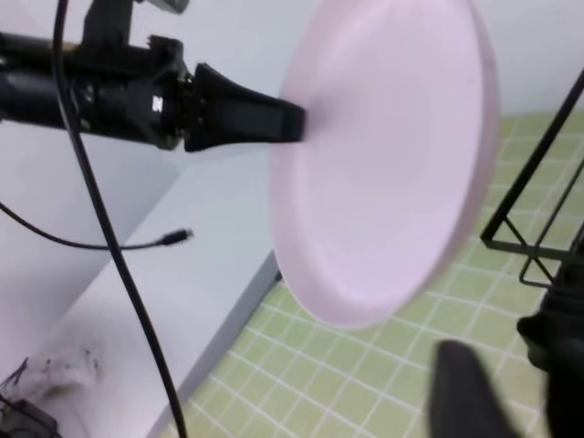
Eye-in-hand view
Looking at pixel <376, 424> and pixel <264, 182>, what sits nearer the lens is pixel <376, 424>.
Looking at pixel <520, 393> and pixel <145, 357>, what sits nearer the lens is pixel <520, 393>.
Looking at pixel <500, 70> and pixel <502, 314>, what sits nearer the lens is pixel <502, 314>.
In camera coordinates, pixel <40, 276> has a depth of 121.9 cm.
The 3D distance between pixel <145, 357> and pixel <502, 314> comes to 56.0 cm.
